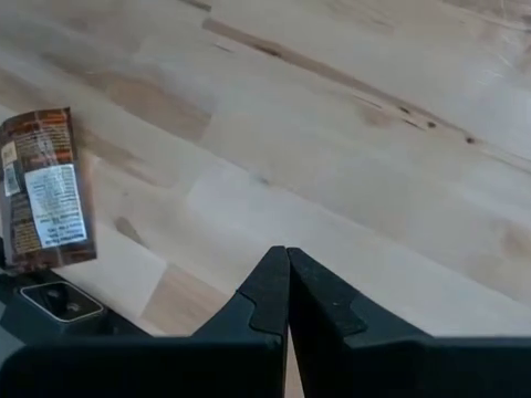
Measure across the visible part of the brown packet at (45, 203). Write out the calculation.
True size ≈ 12.7 cm
Endpoints: (36, 111), (52, 267)
Apparent size = √((52 - 36)² + (267 - 111)²) = 157 px
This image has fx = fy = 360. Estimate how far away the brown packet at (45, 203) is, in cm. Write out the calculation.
Distance from the camera = focal length · true size / apparent size = 360 · 12.7 / 157 = 29.1 cm
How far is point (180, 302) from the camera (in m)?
0.262
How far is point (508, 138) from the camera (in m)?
0.241
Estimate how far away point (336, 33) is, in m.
0.273
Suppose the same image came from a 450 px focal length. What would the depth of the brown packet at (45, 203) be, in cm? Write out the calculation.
Distance from the camera = focal length · true size / apparent size = 450 · 12.7 / 157 = 36.4 cm
